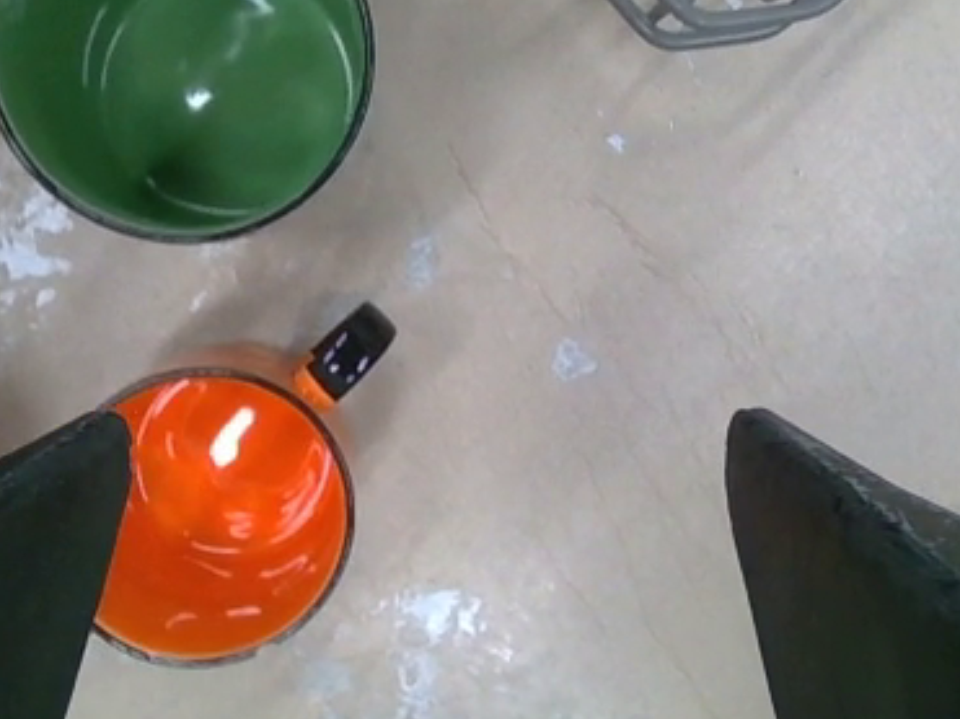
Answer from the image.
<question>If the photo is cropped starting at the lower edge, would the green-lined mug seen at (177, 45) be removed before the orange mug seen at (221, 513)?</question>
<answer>no</answer>
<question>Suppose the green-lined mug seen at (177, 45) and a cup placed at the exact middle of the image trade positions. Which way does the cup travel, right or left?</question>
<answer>left</answer>
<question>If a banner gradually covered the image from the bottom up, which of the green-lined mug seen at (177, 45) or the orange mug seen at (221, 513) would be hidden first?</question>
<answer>the orange mug</answer>
